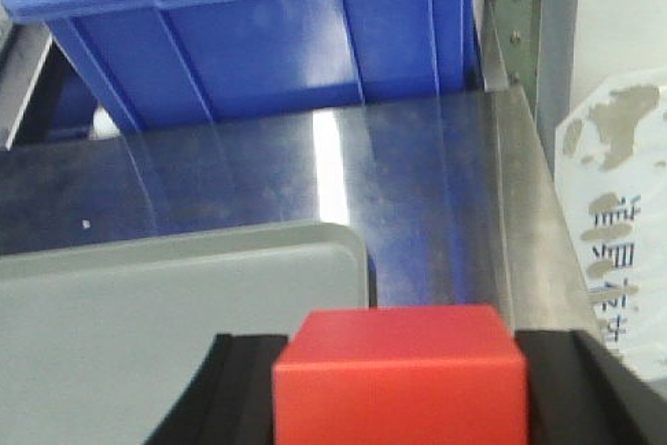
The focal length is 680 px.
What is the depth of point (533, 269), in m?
0.418
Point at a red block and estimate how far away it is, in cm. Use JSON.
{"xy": [400, 415], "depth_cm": 9.2}
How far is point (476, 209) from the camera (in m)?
0.460
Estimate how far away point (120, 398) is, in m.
0.386
